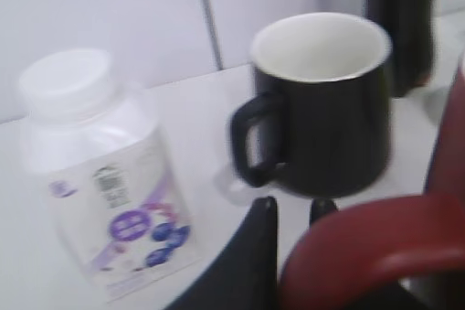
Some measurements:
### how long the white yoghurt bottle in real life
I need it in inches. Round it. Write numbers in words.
Five inches.

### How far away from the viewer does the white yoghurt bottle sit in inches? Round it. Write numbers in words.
Eight inches.

